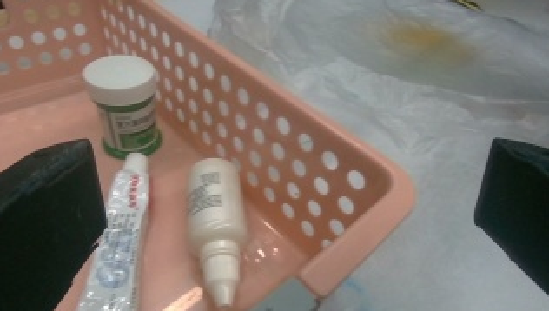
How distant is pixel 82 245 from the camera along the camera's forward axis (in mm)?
75

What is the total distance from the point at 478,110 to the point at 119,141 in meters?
0.303

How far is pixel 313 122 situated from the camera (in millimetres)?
167

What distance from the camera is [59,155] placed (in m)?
0.073

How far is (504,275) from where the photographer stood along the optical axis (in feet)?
0.694

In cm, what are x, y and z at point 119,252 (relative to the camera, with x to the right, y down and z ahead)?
(-7.5, 4.7, 17.8)

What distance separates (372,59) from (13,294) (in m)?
0.370

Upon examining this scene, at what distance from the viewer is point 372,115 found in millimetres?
314

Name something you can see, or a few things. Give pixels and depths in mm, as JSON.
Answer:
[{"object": "white-capped green jar", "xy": [120, 105], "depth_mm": 218}, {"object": "toothpaste tube", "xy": [112, 271], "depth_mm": 171}, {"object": "small white dropper bottle", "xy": [216, 223], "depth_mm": 178}]

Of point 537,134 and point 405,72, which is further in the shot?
point 405,72

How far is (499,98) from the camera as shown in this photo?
36.3 cm

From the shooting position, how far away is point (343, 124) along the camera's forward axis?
0.303 meters

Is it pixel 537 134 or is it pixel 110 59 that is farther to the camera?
pixel 537 134

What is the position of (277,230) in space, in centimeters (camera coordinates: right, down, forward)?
(0.2, 4.3, 21.5)

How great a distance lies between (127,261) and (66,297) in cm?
3.4

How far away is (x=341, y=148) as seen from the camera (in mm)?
160

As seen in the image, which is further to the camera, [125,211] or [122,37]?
[122,37]

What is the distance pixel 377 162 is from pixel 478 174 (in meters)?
0.168
